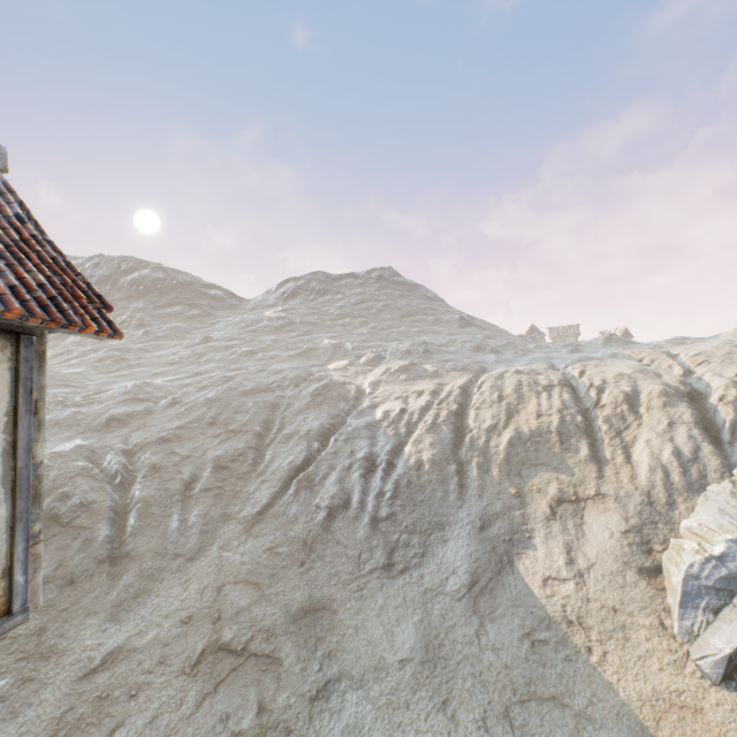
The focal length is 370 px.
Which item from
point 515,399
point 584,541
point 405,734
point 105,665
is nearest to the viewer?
point 405,734

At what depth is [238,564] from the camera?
19.1 metres

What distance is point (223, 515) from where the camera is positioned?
2284 cm

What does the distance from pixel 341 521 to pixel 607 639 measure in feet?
43.5

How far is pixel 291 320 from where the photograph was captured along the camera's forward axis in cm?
7862

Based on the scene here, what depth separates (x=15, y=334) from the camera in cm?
376

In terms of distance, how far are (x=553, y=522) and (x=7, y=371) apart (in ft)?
74.8

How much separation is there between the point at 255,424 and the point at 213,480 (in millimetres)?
8423

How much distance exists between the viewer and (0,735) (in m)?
12.3

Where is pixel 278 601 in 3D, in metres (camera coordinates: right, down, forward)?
(-4.20, 10.84, 17.12)

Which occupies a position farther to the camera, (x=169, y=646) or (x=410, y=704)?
(x=169, y=646)

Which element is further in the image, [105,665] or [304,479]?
[304,479]

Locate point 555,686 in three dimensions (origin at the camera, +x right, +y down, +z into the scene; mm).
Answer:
(6427, 10936, 12656)

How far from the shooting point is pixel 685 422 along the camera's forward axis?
23625 mm

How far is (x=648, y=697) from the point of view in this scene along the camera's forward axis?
1183 cm

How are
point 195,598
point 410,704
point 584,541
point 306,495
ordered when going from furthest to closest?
point 306,495
point 584,541
point 195,598
point 410,704

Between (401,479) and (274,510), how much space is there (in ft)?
27.2

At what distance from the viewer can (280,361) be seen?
177 ft

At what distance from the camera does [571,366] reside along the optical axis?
39312 millimetres

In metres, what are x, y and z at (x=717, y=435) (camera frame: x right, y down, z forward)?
(21.99, 4.24, 23.19)

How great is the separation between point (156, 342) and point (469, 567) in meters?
69.5

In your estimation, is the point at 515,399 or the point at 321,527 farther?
the point at 515,399

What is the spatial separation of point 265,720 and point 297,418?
23199mm
